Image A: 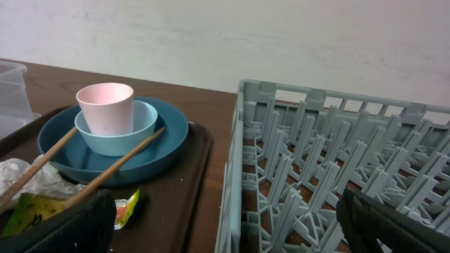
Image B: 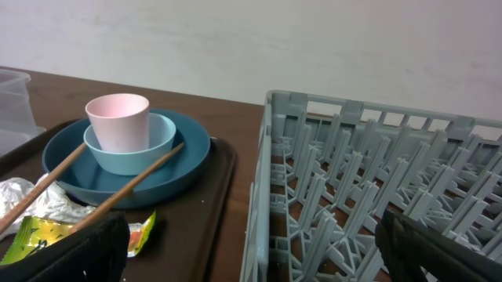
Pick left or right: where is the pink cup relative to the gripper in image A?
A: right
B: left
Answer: B
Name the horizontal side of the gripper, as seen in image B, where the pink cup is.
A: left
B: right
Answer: A
